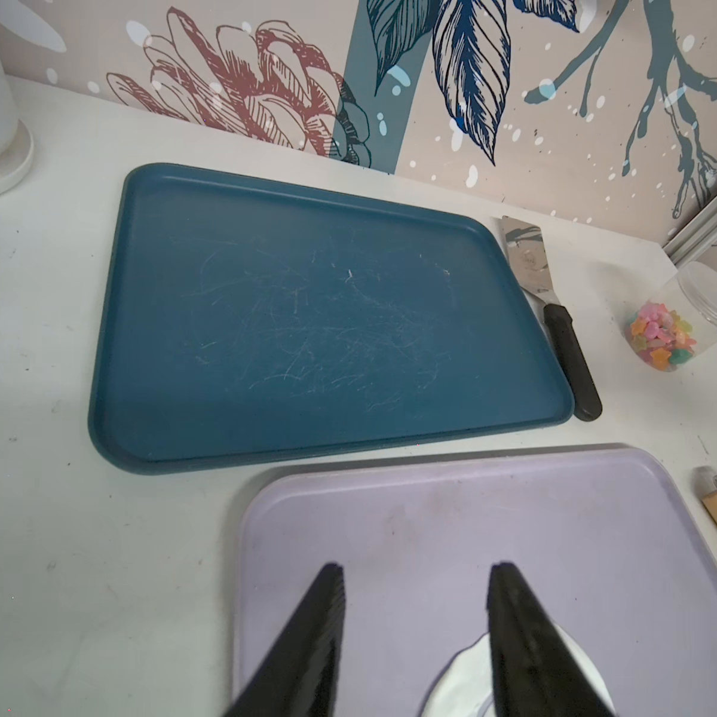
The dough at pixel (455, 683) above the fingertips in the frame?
no
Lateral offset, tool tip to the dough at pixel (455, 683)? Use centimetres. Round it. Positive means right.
2
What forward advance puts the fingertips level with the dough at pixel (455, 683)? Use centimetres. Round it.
6
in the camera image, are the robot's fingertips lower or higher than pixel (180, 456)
lower
